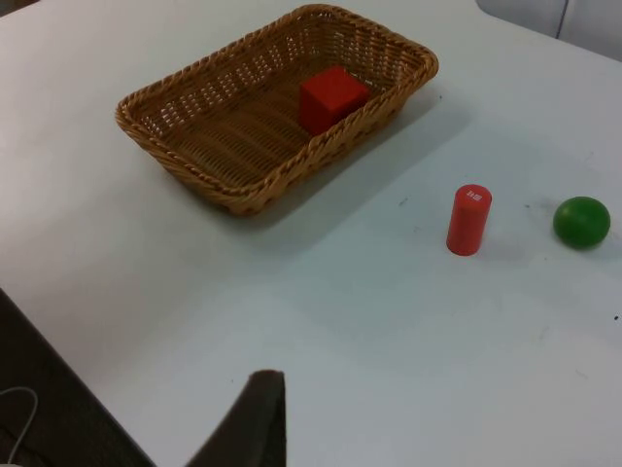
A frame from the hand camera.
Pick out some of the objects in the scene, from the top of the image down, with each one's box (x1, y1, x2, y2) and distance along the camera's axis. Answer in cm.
- brown wicker basket: [117, 5, 438, 215]; 63.9 cm
- red cube: [299, 66, 370, 135]; 57.4 cm
- red cylinder: [447, 185, 492, 256]; 47.4 cm
- green ball: [553, 197, 610, 249]; 49.7 cm

